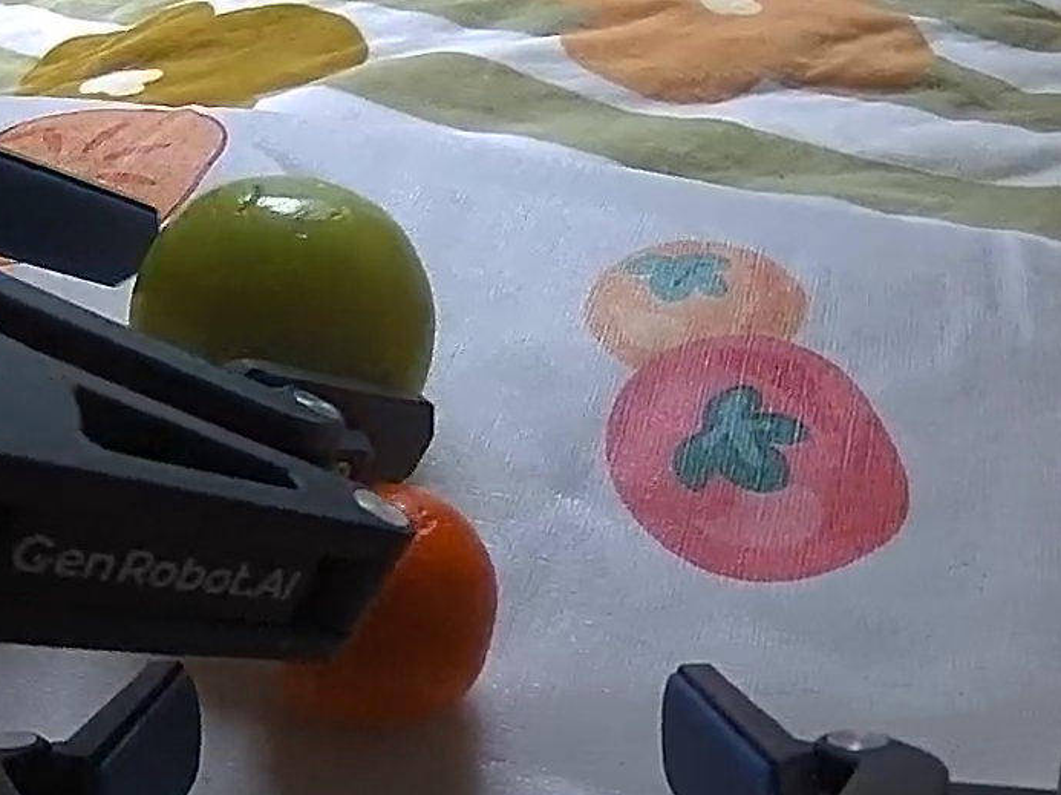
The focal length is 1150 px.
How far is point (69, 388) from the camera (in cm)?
10.5
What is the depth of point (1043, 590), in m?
0.181
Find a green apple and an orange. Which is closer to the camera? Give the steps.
Green apple: pixel (282, 271), depth ~ 18.0 cm
Orange: pixel (418, 651), depth ~ 15.8 cm
Depths: 15.8 < 18.0
Closer to the camera: orange
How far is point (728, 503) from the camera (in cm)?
20.2
